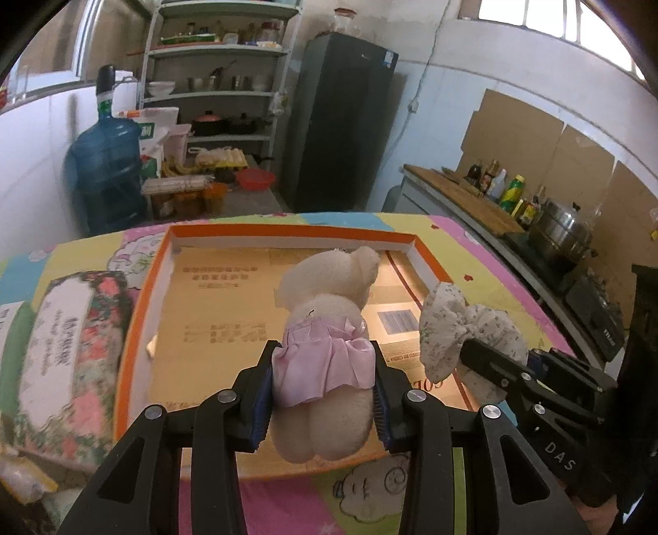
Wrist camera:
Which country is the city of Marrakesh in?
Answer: Marrakesh is in Morocco.
How far from the camera would you say the plush bear at pixel column 329, row 325 is, in mm?
Answer: 100 millimeters
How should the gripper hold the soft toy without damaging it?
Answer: Squeeze it gently around the middle, since it is soft and needs only light pressure.
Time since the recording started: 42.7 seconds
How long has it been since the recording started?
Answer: It has been 42.7 seconds since the recording started.
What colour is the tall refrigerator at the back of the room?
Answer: The refrigerator is dark grey.
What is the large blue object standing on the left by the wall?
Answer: A large water bottle
